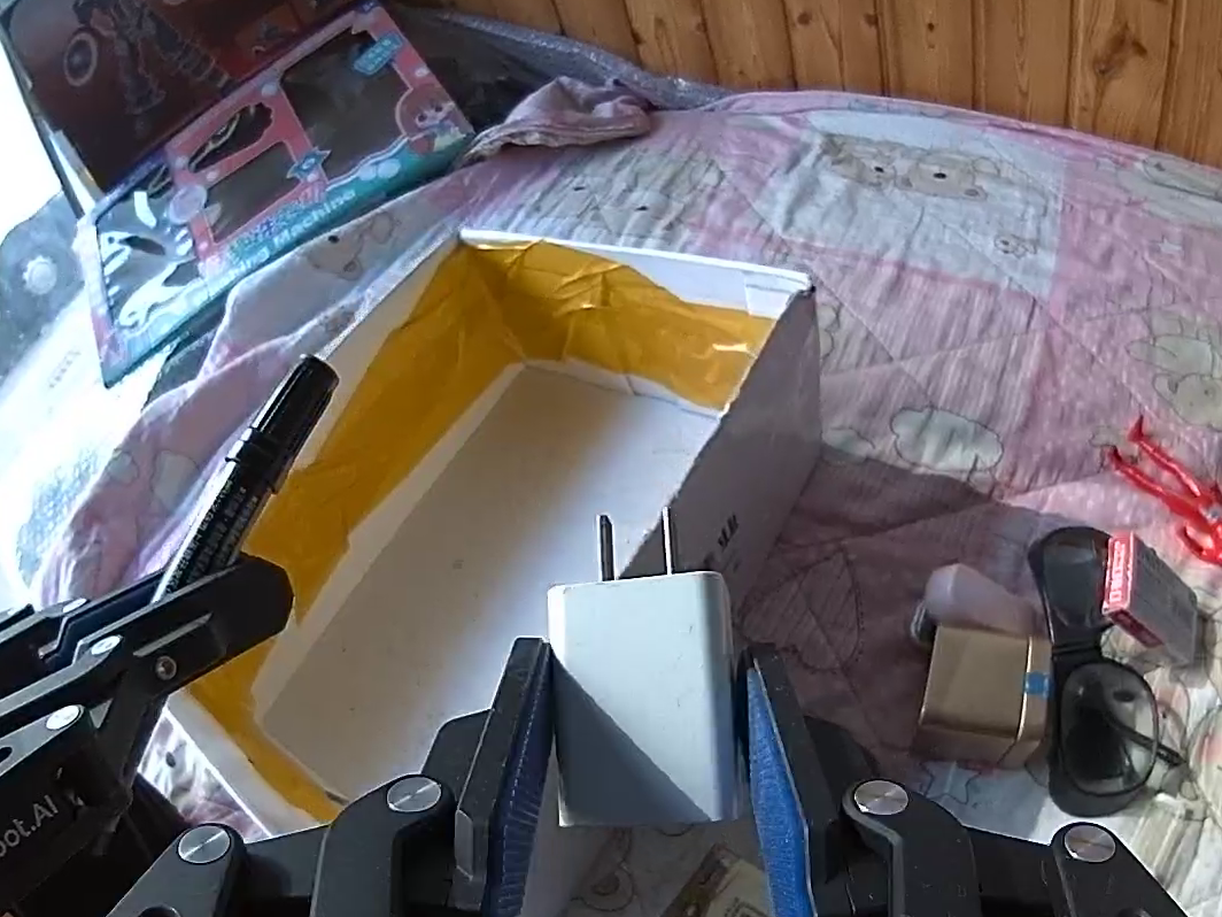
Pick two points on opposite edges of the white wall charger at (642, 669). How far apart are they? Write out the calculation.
True size ~ 2.9 cm
Opposite edges: (555, 675), (733, 664)
Apparent size = sqrt((733 - 555)**2 + (675 - 664)**2) = 178 px
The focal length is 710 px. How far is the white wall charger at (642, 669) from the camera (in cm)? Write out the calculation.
Depth = focal length * true size / apparent size = 710 * 2.9 / 178 = 11.6 cm
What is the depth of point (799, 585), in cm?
34.7
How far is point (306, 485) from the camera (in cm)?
36.6
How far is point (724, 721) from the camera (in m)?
0.108
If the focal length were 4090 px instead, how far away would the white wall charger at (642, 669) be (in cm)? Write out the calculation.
Depth = focal length * true size / apparent size = 4090 * 2.9 / 178 = 66.6 cm
